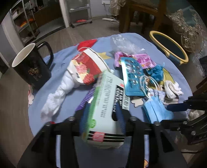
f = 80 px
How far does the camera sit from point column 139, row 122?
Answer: roughly 7 centimeters
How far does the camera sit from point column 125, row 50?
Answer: roughly 20 centimeters
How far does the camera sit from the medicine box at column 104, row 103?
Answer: roughly 12 centimeters
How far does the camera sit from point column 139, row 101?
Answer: roughly 16 centimeters
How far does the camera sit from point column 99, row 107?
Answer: roughly 11 centimeters
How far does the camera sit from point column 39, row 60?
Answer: roughly 14 centimeters
